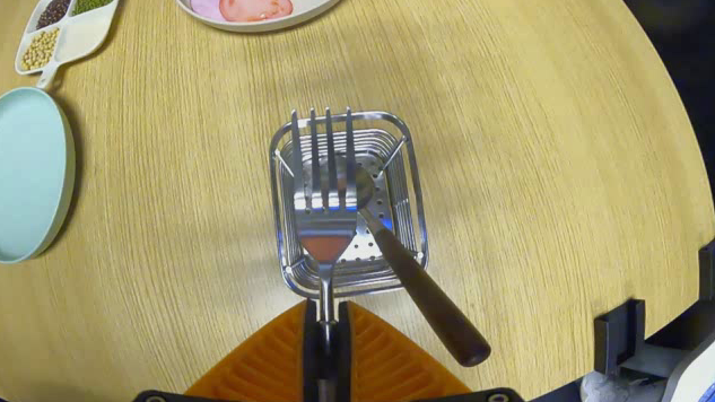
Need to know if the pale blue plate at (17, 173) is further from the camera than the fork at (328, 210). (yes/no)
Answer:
Yes.
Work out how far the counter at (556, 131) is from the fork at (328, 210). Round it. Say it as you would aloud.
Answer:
Twenty-six centimetres.
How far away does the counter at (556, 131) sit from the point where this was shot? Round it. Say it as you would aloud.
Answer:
Thirty centimetres.
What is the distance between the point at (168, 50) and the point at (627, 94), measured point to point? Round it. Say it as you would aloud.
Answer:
Forty-nine centimetres.
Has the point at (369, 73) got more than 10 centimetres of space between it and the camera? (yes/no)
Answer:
Yes.
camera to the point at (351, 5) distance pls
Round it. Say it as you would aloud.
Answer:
Thirty-one centimetres.
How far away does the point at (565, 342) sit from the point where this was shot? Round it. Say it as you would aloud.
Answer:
Twenty-eight centimetres.
